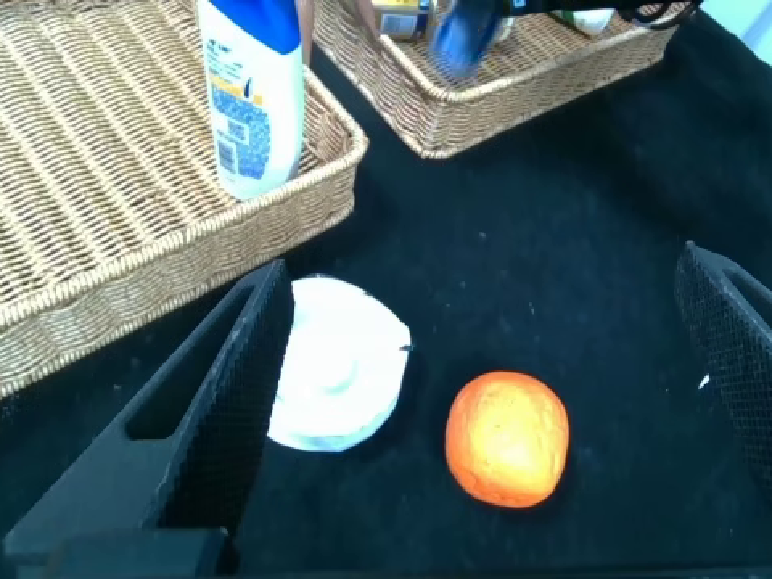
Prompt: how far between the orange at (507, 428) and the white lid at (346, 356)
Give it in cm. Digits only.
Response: 10.9

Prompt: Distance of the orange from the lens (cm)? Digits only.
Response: 27.7

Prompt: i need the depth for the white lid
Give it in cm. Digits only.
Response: 32.1

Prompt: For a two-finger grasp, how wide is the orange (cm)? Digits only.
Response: 6.7

